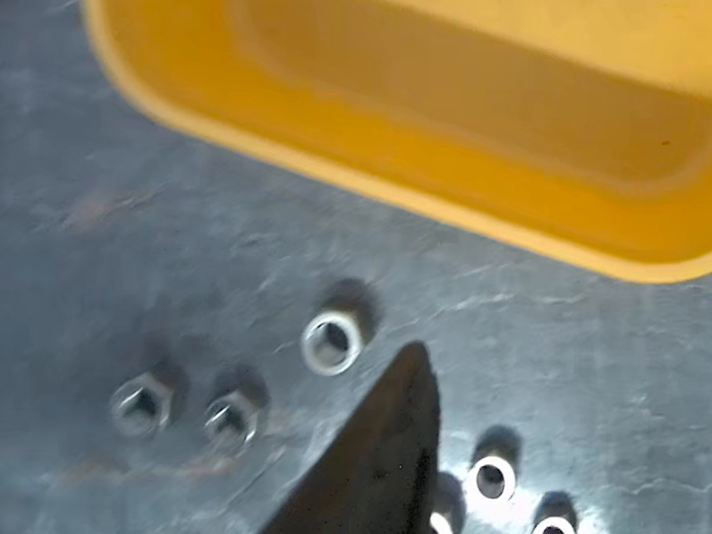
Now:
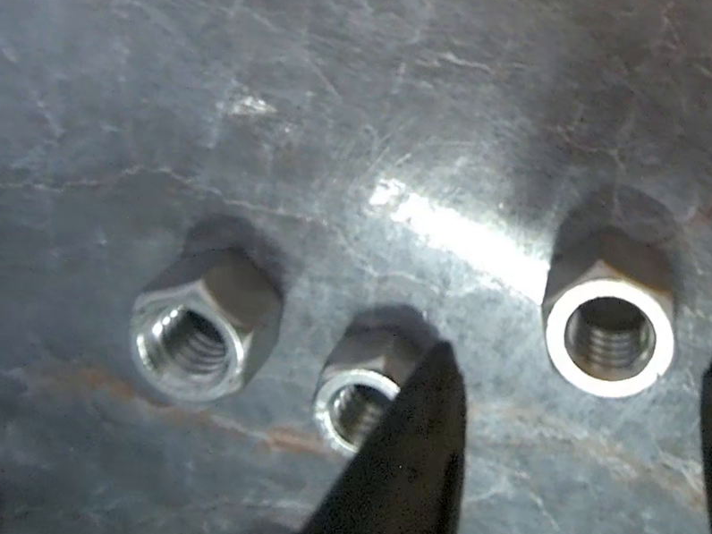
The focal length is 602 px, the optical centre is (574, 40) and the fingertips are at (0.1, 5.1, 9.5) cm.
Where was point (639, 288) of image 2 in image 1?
[340, 317]
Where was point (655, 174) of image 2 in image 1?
[350, 265]
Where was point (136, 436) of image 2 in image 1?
[111, 499]
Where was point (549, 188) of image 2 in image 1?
[306, 284]
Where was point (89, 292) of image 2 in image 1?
[90, 407]
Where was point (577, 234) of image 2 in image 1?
[321, 302]
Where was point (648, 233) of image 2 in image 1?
[353, 293]
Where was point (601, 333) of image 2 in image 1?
[329, 346]
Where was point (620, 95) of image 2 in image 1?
[328, 233]
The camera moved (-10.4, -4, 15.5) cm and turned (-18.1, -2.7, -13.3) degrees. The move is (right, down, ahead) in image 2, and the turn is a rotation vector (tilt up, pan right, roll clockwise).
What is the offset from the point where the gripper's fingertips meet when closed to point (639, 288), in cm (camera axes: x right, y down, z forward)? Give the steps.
In image 1: (340, 317)
Lens distortion: small
Without the rotation = (340, 317) rotated by (18.1, 2.7, 13.3) degrees = (357, 58)
Disparity in x = 357 - 639 = -282 px
Pixels from centre = 357 - 574 = -217 px
Depth = (focal length * move right - pixels from centre * move ahead) / disparity = (602 * (-10.4) - (-217) * 15.5) / (-282) = (-6260.8 - (-3363.5)) / (-282) = -2897.3 / (-282) = 10.3 cm
Right of the camera ≈ 1.1 cm
Down from the camera ≈ 4.0 cm
Offset = (right, down, depth) - fingertips = (1.1, 4.0, 10.3) - (0.1, 5.1, 9.5) = (1.0, -1.1, 0.8) cm
Would closing now pinch that exact spot? maybe
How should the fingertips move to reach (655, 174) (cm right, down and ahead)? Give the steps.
In image 1: (350, 265)
Lens distortion: small
Without the rotation = (350, 265) rotated by (18.1, 2.7, 13.3) degrees = (371, 15)
Disparity in x = 371 - 655 = -284 px
Pixels from centre = 371 - 574 = -203 px
Depth = (focal length * move right - pixels from centre * move ahead) / disparity = (602 * (-10.4) - (-203) * 15.5) / (-284) = (-6260.8 - (-3146.5)) / (-284) = -3114.3 / (-284) = 11.0 cm
Right of the camera = (x - centre x) * depth / focal length = (655 - 574) * 11.0 / 602 = 1.5 cm
Down from the camera = (y - centre y) * depth / focal length = (174 - 40) * 11.0 / 602 = 2.4 cm
Offset = (right, down, depth) - fingertips = (1.5, 2.4, 11.0) - (0.1, 5.1, 9.5) = (1.4, -2.7, 1.5) cm
Would closing now pinch that exact spot? no
